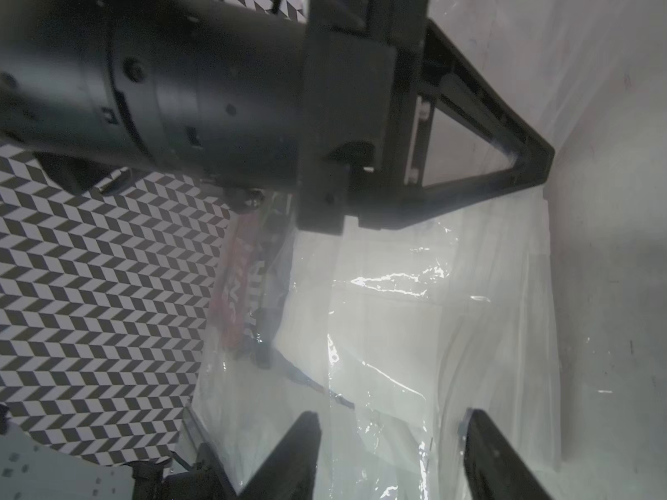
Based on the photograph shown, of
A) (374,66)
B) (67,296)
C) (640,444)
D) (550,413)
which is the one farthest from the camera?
(67,296)

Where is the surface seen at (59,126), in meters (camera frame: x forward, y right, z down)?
(0.096, -0.083, -0.035)

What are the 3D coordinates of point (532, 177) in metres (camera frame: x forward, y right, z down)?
(0.115, 0.088, -0.030)

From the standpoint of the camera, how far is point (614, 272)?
0.407ft

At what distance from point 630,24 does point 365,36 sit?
0.608 ft

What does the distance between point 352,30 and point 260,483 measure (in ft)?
0.340

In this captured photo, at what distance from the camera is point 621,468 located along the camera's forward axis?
0.108m

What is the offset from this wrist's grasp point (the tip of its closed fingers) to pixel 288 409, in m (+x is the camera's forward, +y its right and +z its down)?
(0.216, -0.062, 0.110)

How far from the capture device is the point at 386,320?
16.4cm

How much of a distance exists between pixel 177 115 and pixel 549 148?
142 millimetres

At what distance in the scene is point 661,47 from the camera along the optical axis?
0.130 metres

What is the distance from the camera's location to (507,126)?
0.107 meters

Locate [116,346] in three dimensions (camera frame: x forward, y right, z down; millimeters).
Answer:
(614, -435, 183)

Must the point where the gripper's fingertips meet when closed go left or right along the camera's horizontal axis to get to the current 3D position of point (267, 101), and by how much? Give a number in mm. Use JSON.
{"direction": "left", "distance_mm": 34}

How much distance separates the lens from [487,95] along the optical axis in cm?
10.1

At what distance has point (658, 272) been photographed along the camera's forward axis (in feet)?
0.369

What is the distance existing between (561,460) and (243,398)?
383 millimetres

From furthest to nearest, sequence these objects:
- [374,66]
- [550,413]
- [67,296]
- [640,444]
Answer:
[67,296], [550,413], [640,444], [374,66]

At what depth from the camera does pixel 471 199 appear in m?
0.112

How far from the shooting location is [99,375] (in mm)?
599

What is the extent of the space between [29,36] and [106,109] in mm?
22

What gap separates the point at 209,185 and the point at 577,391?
0.188 metres

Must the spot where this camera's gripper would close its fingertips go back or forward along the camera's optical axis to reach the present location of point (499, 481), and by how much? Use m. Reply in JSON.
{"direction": "back", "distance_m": 0.034}

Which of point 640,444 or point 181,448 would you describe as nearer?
point 640,444

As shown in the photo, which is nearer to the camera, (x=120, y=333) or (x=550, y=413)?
(x=550, y=413)

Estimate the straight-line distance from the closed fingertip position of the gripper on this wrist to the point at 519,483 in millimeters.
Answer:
46
